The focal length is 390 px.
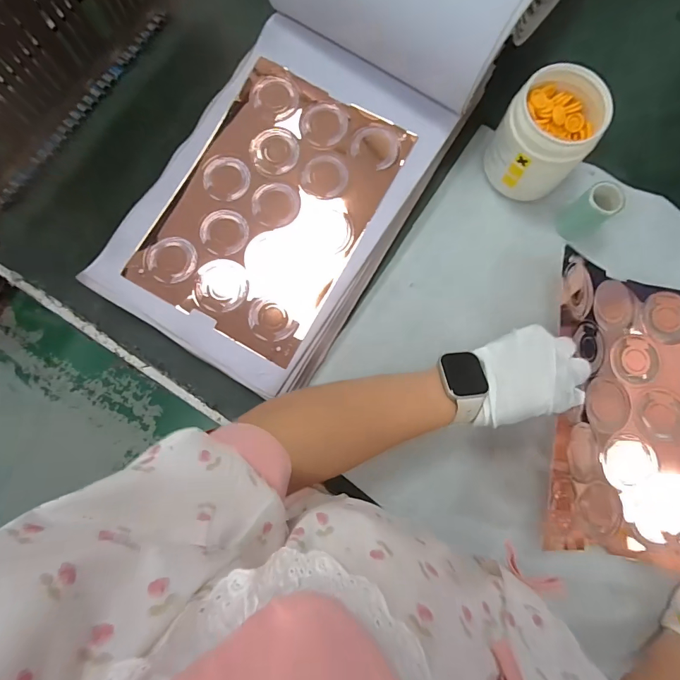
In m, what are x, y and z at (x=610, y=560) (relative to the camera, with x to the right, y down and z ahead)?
(0.281, 0.229, 0.408)

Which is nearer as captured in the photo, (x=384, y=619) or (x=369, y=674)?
(x=369, y=674)

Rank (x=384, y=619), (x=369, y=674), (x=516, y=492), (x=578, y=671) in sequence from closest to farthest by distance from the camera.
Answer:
(x=369, y=674), (x=384, y=619), (x=578, y=671), (x=516, y=492)

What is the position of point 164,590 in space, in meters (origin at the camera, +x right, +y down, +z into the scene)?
(-0.067, 0.095, 0.150)

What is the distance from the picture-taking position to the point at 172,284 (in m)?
0.431

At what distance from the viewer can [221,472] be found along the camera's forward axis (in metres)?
0.213

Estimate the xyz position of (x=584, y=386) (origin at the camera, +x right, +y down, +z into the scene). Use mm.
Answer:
(268, 51, 431)

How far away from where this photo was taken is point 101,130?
507 millimetres

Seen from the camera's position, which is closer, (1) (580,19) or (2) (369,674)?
(2) (369,674)

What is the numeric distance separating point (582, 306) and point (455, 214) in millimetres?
178

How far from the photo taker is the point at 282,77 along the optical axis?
458 mm

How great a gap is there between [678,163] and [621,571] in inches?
19.24

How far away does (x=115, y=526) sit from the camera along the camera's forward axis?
0.181 m

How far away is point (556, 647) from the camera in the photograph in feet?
0.686

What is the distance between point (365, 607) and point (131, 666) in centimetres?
9.0

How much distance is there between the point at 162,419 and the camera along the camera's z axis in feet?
3.927

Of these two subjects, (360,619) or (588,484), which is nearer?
(360,619)

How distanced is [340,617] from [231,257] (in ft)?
1.205

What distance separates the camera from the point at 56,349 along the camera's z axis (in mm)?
1224

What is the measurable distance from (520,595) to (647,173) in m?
0.528

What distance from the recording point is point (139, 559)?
15.5 cm

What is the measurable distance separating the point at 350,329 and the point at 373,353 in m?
0.038

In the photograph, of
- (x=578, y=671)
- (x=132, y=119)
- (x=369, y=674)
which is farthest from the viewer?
(x=132, y=119)
